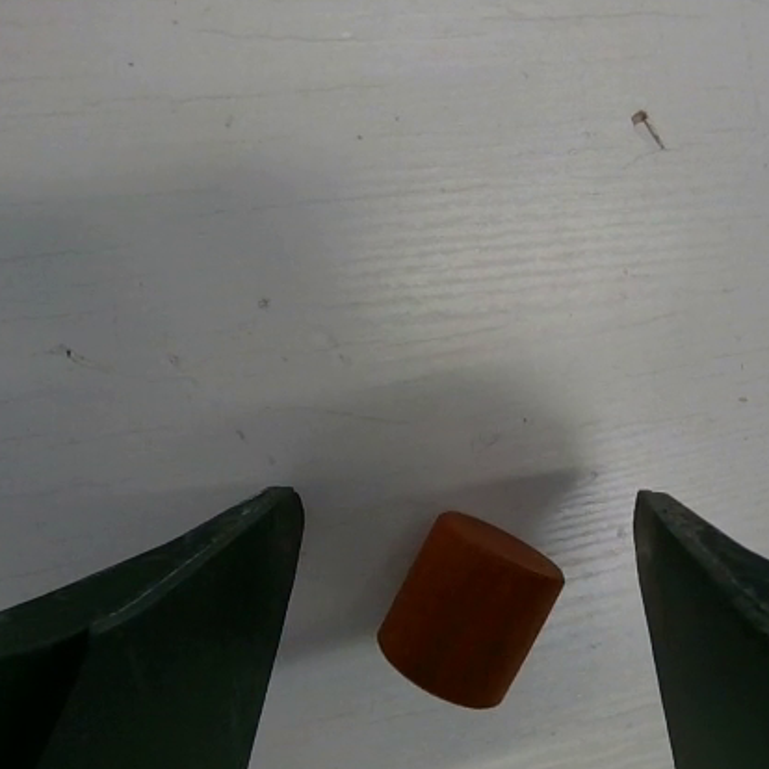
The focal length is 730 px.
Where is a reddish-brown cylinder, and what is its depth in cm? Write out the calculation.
Pixel: (472, 604)
Edges: (406, 580), (531, 646)
Size in pixels = √((531 - 406)² + (646 - 580)²) = 141 px
Real size ≈ 2.9 cm
Depth = focal length · real size / size in pixels = 730 · 2.9 / 141 = 15.0 cm
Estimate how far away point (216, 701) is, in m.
0.11
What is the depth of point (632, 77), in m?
0.15
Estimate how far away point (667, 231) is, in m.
0.16
